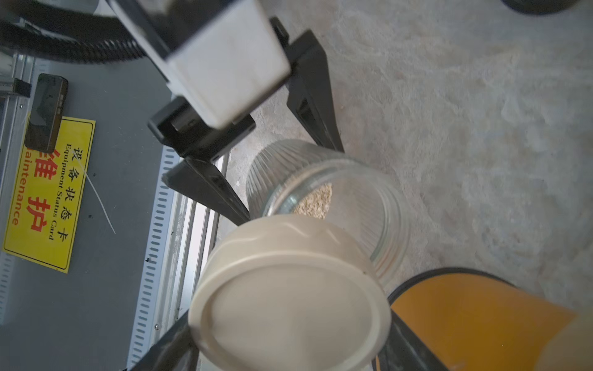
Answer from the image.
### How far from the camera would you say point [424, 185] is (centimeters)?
About 31.5 cm.

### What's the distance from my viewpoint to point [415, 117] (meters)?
About 0.325 m.

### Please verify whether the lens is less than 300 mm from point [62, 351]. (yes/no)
No.

